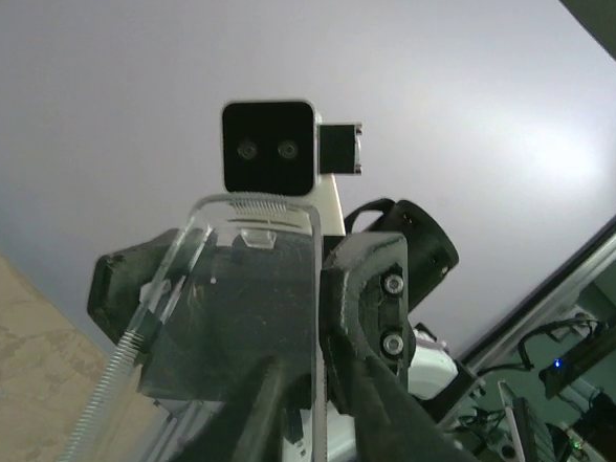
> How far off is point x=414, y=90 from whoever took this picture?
Approximately 67.2 centimeters
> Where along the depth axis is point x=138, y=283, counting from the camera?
Approximately 11.0 centimeters
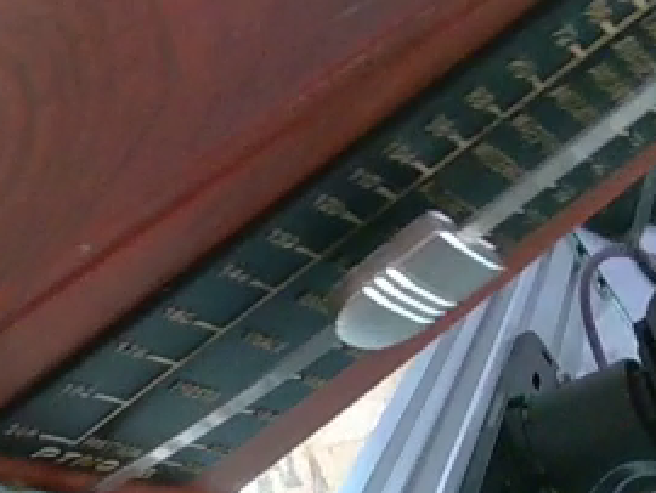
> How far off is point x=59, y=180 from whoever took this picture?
Approximately 10.7 centimeters
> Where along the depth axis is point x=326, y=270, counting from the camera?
Approximately 11.6 centimeters
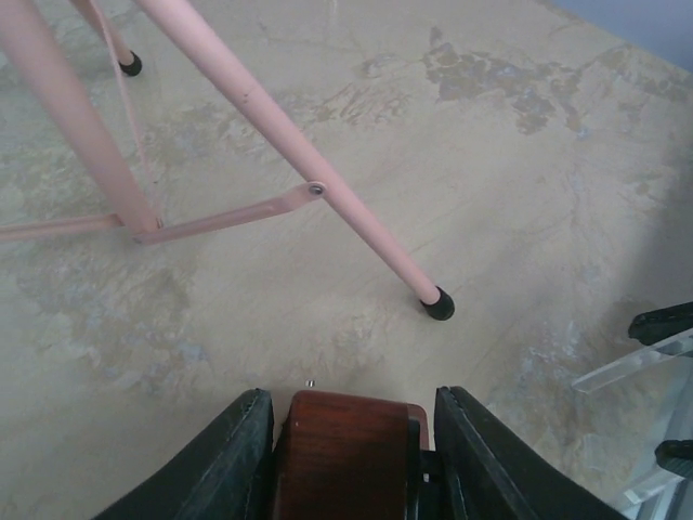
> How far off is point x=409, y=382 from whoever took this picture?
Approximately 28.6 centimeters
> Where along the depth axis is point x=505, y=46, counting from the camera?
Approximately 46.8 centimeters
